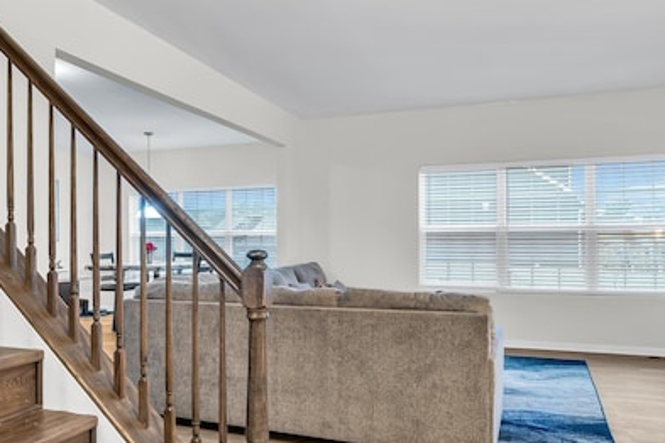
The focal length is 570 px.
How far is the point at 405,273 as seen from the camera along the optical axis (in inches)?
262

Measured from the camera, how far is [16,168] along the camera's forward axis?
297 cm

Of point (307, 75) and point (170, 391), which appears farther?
point (307, 75)

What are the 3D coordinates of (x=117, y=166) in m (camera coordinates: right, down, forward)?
(-0.72, -0.18, 1.87)

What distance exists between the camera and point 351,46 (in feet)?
14.9

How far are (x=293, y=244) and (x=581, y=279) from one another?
308 cm

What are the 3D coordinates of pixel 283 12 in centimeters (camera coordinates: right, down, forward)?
(-33, -136, 385)

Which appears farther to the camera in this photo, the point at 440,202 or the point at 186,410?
the point at 440,202

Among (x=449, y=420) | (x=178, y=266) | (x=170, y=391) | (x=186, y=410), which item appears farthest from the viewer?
(x=178, y=266)

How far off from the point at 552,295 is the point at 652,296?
2.90ft

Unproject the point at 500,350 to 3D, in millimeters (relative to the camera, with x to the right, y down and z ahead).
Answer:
(994, 782, 3496)

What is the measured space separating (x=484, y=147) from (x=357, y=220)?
1599 mm

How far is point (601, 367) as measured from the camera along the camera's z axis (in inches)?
211

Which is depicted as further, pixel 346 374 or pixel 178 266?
pixel 178 266

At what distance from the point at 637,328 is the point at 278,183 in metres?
4.02

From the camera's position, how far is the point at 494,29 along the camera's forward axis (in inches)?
169

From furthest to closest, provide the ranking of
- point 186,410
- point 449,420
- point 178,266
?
point 178,266, point 186,410, point 449,420

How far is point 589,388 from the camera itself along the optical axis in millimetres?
4575

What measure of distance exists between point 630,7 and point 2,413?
4.22 m

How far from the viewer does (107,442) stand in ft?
5.78

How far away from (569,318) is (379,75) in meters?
3.17

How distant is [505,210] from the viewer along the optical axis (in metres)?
6.42

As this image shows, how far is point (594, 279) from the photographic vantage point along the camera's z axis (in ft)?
20.0
